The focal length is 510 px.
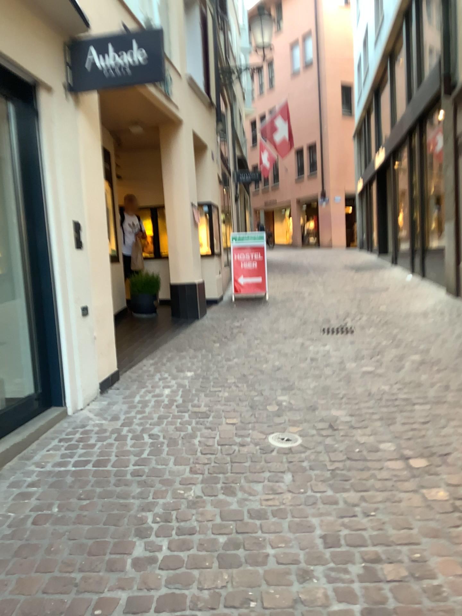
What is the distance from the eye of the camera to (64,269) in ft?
12.0

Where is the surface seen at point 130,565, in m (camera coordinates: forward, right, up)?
(1.98, -0.39, -1.02)

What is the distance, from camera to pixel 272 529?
2191 millimetres

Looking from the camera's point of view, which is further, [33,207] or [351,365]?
[351,365]

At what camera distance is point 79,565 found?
198cm

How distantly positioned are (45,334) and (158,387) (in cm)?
101

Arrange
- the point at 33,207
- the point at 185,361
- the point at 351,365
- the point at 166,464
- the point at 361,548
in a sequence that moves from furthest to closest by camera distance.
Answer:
1. the point at 185,361
2. the point at 351,365
3. the point at 33,207
4. the point at 166,464
5. the point at 361,548

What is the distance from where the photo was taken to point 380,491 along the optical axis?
98.1 inches

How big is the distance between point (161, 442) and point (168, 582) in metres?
1.24

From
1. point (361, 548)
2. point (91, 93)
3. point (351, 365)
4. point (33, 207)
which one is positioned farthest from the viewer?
point (351, 365)

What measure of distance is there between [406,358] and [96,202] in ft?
9.86

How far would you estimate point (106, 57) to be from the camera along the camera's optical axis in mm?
3654

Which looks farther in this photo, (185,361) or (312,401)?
(185,361)

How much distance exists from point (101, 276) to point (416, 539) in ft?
9.70

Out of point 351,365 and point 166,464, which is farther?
point 351,365

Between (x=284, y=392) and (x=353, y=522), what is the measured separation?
1.74 m

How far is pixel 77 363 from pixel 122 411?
0.49 metres

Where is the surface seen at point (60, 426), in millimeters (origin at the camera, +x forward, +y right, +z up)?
(3412, -1134, -832)

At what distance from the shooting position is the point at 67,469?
2.78m

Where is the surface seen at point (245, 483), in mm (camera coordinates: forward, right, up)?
(2582, 78, -922)

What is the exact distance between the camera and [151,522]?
7.40 feet

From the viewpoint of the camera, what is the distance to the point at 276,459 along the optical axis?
2.84m

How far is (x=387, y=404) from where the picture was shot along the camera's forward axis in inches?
142
